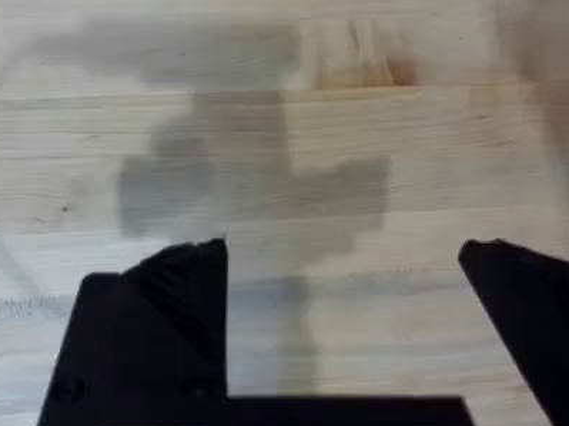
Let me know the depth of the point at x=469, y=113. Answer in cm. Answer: 39.5
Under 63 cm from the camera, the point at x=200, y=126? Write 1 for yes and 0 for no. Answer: 1
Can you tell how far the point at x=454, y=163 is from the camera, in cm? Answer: 40.1
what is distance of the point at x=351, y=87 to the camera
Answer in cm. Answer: 37.2
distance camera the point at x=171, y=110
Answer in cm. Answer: 34.9
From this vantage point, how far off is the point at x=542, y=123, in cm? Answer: 40.9
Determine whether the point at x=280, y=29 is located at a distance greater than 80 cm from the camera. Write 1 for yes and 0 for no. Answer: 0
